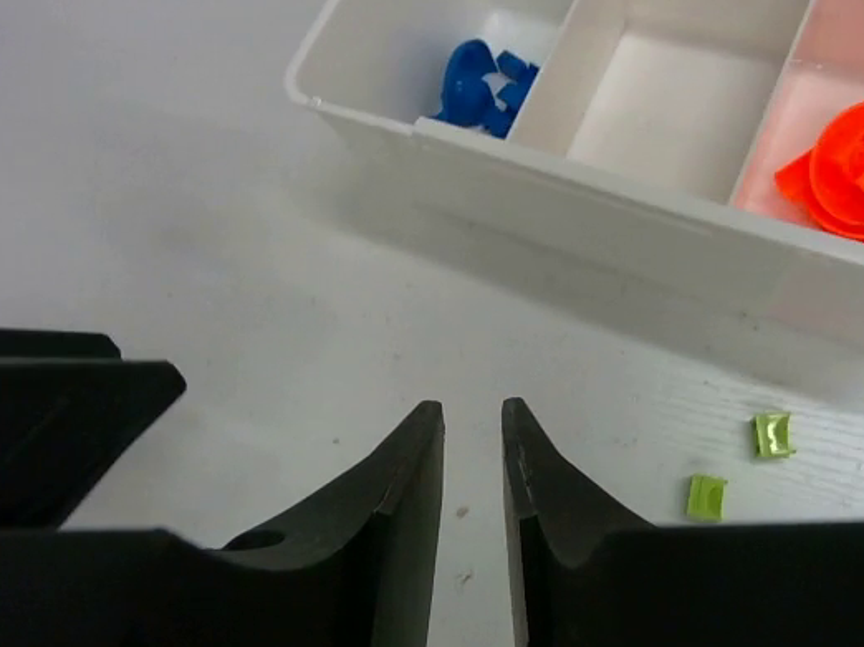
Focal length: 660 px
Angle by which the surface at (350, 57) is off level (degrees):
84
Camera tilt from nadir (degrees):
27
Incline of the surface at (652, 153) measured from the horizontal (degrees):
1
